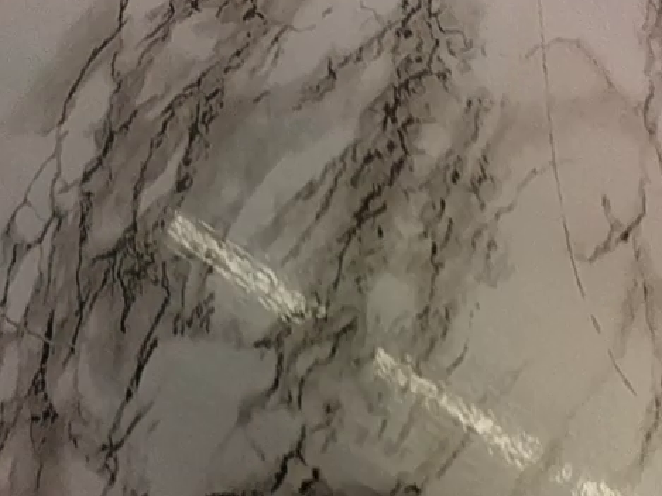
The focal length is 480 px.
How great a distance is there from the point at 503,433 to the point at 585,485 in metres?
0.028

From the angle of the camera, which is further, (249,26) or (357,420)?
(249,26)

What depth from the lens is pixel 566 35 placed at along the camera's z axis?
124 millimetres

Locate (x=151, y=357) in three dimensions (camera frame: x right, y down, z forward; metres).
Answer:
(-0.043, 0.025, 0.105)

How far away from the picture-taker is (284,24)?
0.125 meters

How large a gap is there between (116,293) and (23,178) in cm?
4.8

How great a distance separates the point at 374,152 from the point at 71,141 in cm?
8.3

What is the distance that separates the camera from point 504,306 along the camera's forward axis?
0.350ft

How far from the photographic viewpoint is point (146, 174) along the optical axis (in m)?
0.115

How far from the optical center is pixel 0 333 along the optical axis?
0.107m

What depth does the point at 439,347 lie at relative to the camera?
10.5 cm

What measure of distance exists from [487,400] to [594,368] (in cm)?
3.0

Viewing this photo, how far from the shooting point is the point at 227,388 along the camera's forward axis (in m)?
0.104

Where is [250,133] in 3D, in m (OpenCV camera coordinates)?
(-0.020, -0.029, 0.117)

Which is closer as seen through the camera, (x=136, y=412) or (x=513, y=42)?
(x=136, y=412)

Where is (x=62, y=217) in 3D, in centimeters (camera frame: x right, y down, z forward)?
(-7.1, -0.9, 11.3)

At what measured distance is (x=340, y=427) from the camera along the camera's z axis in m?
0.101

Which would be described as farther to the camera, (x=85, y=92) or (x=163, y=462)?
(x=85, y=92)

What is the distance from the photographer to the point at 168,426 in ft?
0.333

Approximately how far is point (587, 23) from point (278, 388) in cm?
14.1

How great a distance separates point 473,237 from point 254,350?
5.8 cm
